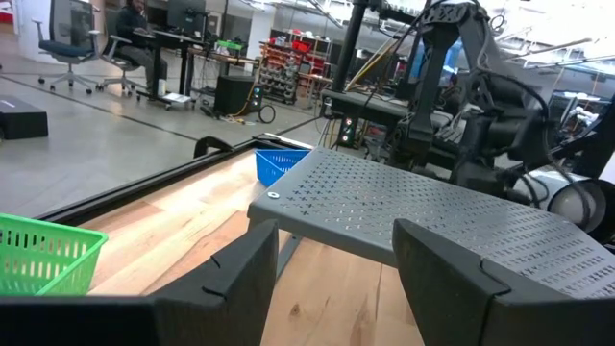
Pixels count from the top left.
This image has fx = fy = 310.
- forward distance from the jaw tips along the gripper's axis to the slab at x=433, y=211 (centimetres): 16
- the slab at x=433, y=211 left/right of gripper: right
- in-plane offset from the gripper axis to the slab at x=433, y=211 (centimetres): right by 10, down by 7
